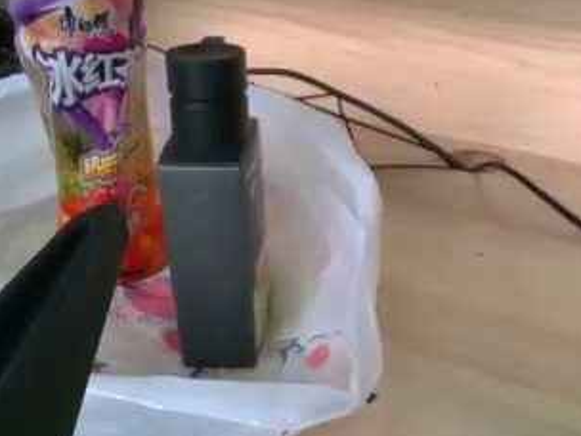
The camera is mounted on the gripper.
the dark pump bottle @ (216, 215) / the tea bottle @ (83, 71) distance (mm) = 106
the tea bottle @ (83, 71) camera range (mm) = 306
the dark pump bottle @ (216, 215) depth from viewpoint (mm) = 258
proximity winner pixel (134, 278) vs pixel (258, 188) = pixel (258, 188)
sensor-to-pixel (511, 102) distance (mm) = 512
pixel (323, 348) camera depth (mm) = 257
